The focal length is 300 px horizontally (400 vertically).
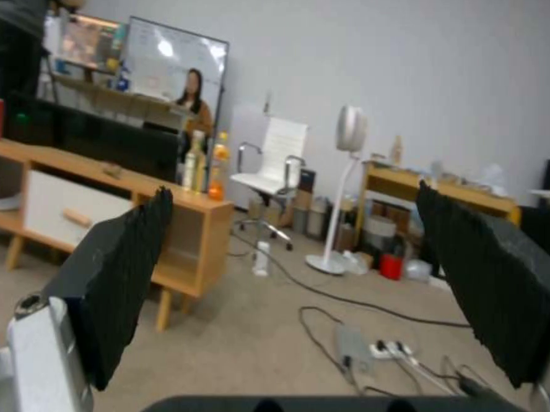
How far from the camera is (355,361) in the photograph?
1.153 m

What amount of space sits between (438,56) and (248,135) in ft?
8.156

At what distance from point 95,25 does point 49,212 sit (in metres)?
2.002

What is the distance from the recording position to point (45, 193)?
1142 mm

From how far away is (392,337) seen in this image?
4.986 feet

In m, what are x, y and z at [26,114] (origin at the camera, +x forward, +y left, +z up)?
(1.454, 1.222, 0.337)

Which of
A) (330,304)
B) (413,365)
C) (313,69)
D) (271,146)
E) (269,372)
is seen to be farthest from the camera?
(313,69)

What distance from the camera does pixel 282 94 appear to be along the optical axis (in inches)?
157.21

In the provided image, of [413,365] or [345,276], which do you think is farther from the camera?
[345,276]

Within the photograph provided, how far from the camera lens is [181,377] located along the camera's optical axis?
0.903 m

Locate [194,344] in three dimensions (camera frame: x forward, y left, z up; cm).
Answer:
(107.3, 28.6, -37.0)

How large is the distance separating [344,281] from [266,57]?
106.85 inches

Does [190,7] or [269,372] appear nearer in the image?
[269,372]

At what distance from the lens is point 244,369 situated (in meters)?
1.009

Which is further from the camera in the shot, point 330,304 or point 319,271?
point 319,271

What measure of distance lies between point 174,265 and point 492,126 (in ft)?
13.235

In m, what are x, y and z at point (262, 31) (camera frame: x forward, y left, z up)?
(3.992, 0.163, 1.764)

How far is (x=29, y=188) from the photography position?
115.7 centimetres

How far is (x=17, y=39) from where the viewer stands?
1.812 m

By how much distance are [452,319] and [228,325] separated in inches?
61.04

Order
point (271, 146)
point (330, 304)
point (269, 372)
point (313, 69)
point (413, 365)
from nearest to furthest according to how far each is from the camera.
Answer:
point (269, 372)
point (413, 365)
point (330, 304)
point (271, 146)
point (313, 69)

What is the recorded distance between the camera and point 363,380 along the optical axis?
1109 mm

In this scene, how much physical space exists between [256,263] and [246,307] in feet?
1.581
